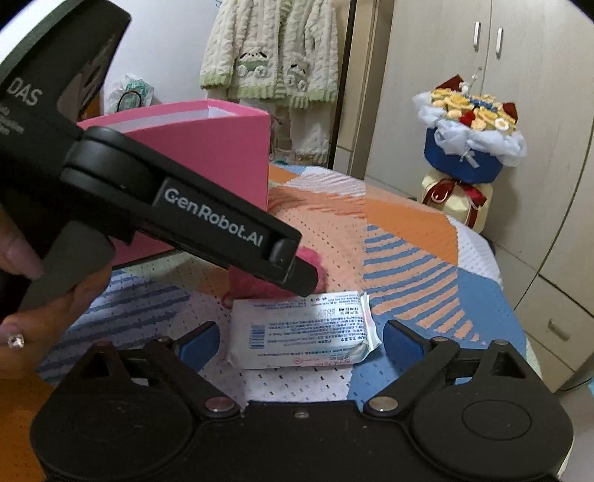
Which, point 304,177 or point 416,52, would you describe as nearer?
point 304,177

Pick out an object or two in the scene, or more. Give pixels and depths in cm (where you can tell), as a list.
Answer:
- white tissue packet (303, 327): 14.9 cm
- strawberry (257, 283)

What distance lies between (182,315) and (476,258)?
0.320 m

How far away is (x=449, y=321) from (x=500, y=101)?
0.717 m

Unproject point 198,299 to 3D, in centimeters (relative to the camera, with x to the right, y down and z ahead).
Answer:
(-7.5, 2.7, 19.3)

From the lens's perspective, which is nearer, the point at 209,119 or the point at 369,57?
the point at 209,119

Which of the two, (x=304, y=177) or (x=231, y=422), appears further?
(x=304, y=177)

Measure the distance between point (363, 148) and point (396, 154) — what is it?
1.031 ft

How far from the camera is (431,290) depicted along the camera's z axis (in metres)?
0.233

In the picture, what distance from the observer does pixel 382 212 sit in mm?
323

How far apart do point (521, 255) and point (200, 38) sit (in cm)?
175.5

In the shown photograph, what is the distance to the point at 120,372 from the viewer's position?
2.40 inches

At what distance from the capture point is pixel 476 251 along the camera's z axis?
0.969ft

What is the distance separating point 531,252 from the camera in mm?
583

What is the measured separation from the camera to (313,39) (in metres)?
0.835

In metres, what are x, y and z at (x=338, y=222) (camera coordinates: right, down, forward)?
(0.035, -0.037, 0.254)

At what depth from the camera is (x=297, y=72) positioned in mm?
903

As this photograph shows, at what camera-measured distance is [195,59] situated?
1.138 m
